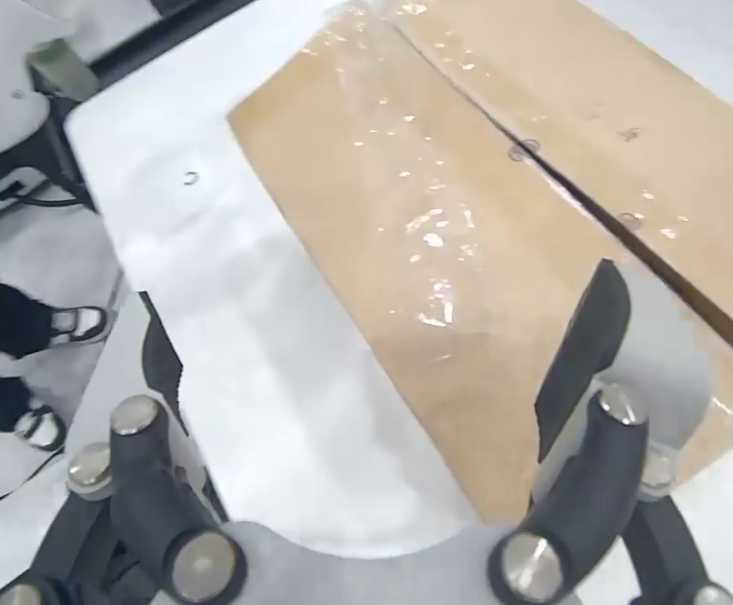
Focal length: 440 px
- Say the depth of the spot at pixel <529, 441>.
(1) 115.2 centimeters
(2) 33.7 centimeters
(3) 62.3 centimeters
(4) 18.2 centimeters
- 4
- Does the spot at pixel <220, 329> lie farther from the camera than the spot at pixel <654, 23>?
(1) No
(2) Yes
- 1
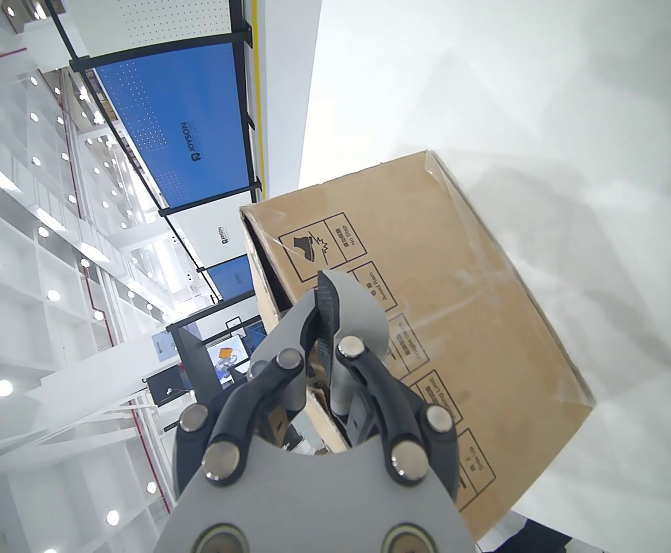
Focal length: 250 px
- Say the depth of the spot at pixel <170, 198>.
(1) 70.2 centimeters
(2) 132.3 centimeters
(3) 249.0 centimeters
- 3
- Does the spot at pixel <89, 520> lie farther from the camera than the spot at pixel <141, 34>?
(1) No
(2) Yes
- 2
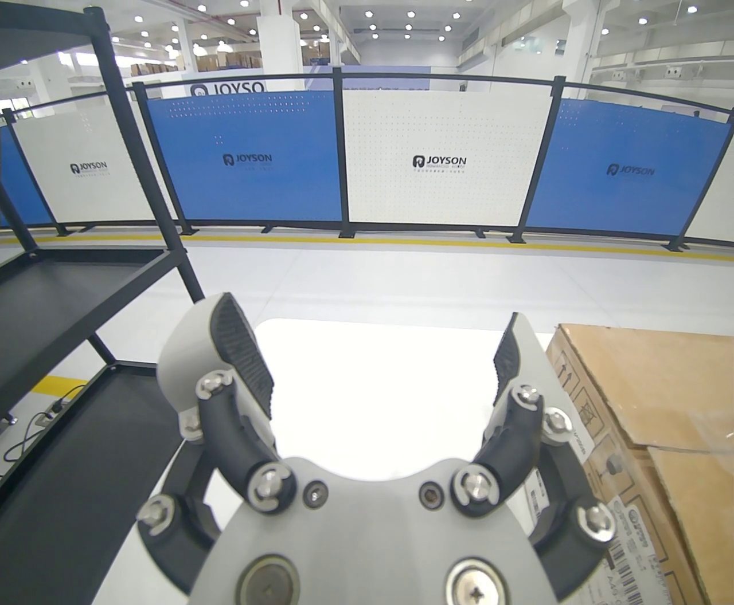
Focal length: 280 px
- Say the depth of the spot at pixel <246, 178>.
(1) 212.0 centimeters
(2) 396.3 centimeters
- 1
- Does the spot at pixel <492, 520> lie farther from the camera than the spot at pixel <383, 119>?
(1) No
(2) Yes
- 1
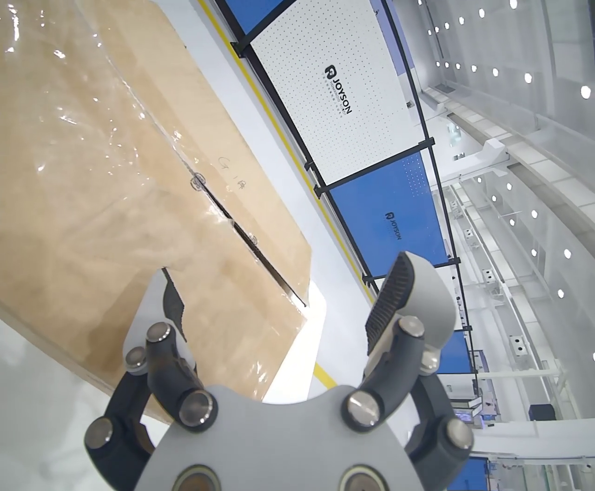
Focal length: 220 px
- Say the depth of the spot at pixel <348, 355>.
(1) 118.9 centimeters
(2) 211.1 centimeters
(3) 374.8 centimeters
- 2
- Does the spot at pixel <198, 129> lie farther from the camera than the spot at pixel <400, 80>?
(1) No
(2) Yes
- 1
